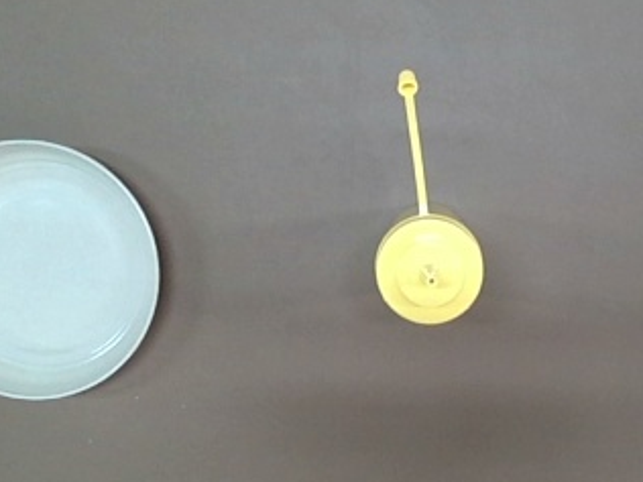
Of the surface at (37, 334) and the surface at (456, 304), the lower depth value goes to the surface at (456, 304).
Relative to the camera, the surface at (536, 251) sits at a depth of 0.597 metres.
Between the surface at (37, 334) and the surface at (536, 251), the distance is 0.396 metres.
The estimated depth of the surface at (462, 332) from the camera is 0.611 metres.
